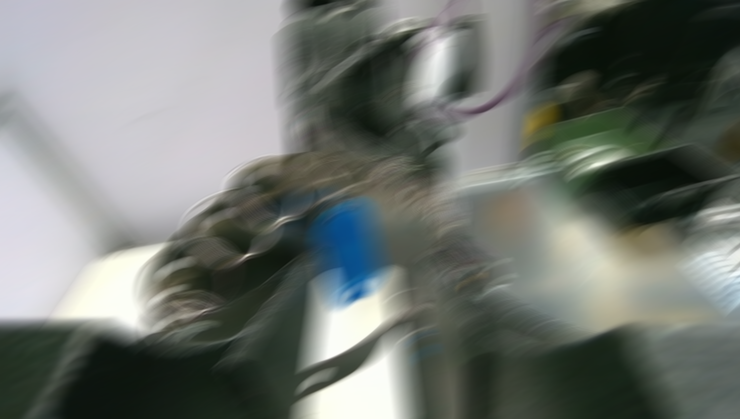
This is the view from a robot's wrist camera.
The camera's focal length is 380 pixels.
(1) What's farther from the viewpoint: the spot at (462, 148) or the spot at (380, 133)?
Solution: The spot at (462, 148)
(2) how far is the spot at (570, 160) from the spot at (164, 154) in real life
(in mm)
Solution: 886 mm
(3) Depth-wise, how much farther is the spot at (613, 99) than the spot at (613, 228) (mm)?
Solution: 1543 mm
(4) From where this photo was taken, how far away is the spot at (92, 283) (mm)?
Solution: 820 mm
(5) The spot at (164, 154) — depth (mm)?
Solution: 782 mm
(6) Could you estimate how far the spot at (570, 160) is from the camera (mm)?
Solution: 858 mm
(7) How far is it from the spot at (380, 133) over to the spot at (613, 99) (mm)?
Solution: 2570 mm
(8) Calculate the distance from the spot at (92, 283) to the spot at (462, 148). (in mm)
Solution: 866 mm
